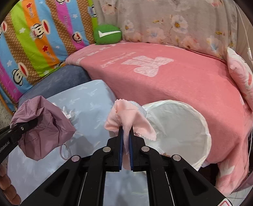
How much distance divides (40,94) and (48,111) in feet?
2.16

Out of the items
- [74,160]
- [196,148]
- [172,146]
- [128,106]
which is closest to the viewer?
[74,160]

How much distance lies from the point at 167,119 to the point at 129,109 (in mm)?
301

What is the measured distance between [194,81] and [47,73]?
4.002ft

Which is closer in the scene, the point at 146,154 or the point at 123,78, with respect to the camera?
the point at 146,154

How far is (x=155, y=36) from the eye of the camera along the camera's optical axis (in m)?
0.81

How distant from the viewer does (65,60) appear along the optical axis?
0.90m

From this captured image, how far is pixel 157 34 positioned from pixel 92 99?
873 millimetres

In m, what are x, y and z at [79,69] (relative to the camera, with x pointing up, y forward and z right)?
(0.282, 0.735, -0.389)

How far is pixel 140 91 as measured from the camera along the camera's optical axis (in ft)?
1.36

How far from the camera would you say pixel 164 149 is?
38.4cm

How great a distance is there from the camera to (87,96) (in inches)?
16.25

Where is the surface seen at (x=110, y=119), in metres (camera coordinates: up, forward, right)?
(-0.021, 0.124, -0.020)

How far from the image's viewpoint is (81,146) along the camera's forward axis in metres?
0.25

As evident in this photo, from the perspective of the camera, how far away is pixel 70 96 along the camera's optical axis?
1.418 feet

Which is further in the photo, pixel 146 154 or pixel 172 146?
pixel 172 146

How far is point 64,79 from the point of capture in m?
0.67
